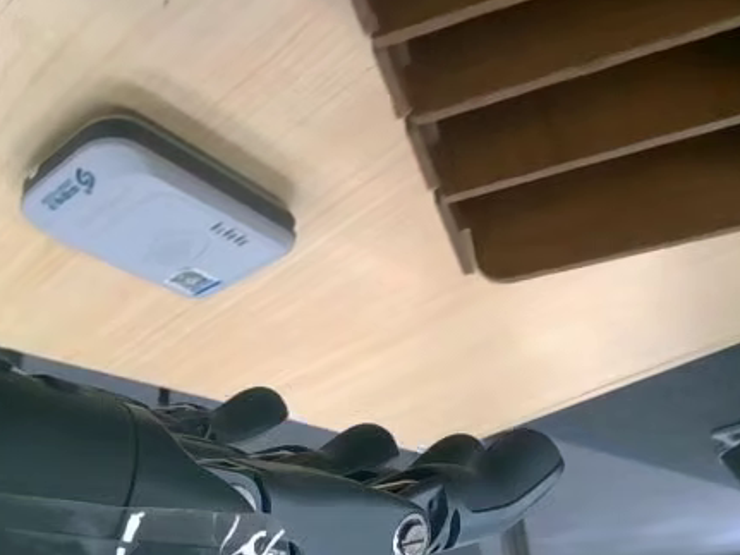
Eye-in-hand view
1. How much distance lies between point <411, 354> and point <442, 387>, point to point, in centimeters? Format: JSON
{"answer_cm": 8.2}
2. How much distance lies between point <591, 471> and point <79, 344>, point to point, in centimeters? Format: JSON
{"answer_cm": 364.7}
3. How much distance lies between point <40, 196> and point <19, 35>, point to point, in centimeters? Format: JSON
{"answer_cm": 8.2}
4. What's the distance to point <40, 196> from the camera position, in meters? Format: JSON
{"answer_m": 0.363}
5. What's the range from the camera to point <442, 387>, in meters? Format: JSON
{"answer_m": 0.678}
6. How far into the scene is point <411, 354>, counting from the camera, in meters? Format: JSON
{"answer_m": 0.612}
